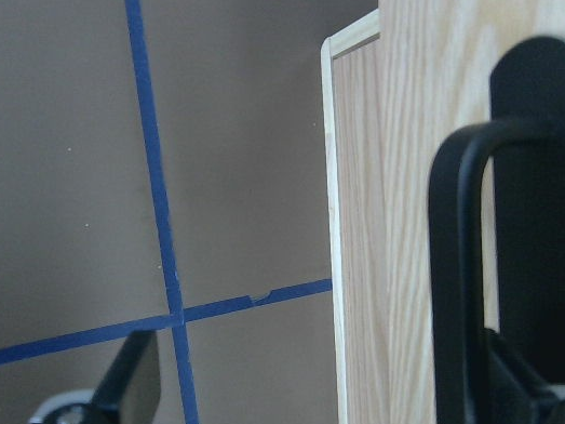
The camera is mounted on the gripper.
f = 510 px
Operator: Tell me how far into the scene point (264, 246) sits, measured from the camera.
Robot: 0.374 m from the camera.
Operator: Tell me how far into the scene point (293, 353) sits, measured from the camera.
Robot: 0.389 m from the camera.
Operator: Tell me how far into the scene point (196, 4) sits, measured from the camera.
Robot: 0.343 m from the camera.
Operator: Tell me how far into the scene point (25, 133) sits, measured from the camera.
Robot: 0.311 m from the camera.
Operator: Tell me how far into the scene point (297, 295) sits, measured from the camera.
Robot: 0.387 m from the camera.
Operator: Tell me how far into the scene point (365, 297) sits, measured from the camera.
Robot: 0.350 m from the camera.
